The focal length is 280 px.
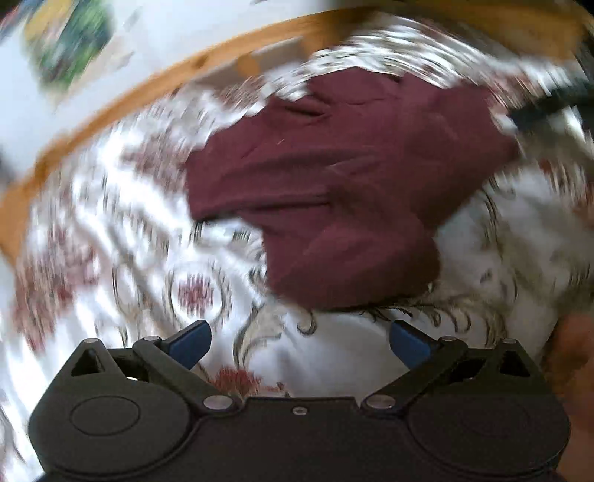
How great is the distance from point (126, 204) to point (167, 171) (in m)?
0.096

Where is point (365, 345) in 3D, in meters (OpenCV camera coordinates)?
(0.041, 0.055, 0.163)

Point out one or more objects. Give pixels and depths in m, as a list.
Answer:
- patterned white satin bedspread (111, 223): 0.284 m

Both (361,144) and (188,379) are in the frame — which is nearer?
(188,379)

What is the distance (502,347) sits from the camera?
7.4 centimetres

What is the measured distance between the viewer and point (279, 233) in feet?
0.815

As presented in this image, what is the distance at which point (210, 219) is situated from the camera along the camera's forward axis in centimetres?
31.1

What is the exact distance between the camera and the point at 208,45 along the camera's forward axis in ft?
1.729

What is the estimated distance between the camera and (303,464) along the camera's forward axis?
0.041m

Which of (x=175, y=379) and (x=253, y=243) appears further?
(x=253, y=243)

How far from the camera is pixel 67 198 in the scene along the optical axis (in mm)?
299

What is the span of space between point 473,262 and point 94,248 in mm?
359

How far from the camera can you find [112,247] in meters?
0.242

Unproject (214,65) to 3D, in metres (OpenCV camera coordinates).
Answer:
(-0.201, -0.452, 0.520)

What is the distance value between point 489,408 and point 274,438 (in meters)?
0.052

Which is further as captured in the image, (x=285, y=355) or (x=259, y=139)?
(x=259, y=139)

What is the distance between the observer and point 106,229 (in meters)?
0.269

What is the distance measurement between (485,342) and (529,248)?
0.091 m
